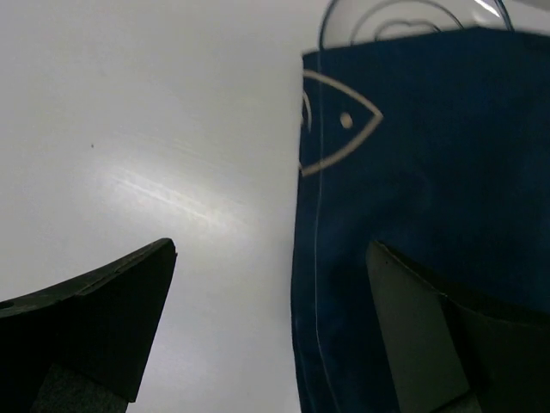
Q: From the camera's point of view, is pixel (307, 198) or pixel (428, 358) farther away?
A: Pixel (307, 198).
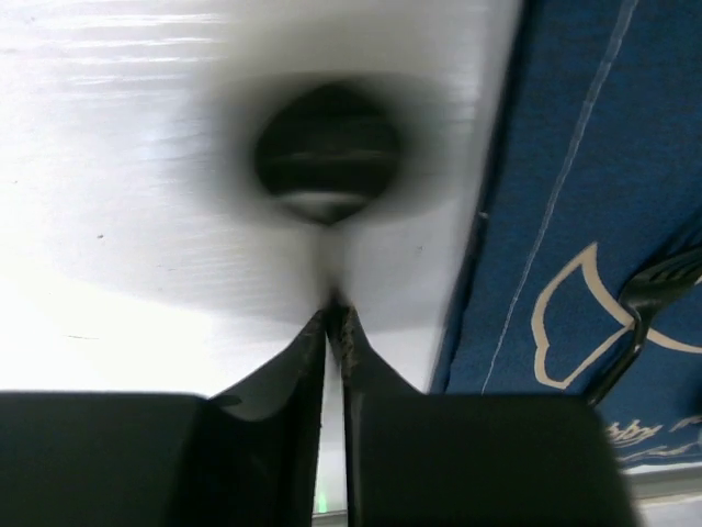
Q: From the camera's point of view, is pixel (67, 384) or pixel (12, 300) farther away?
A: Pixel (67, 384).
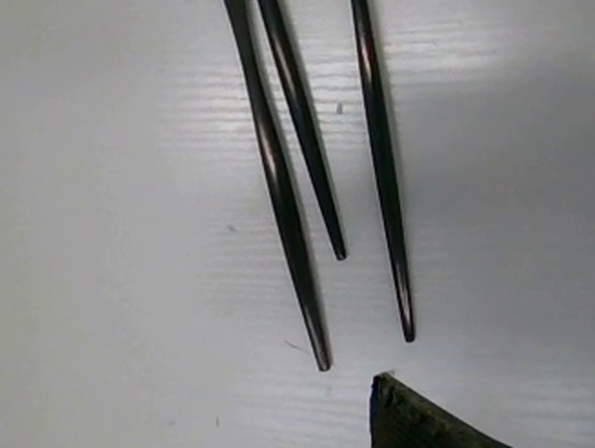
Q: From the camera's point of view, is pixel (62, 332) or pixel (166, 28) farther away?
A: Pixel (62, 332).
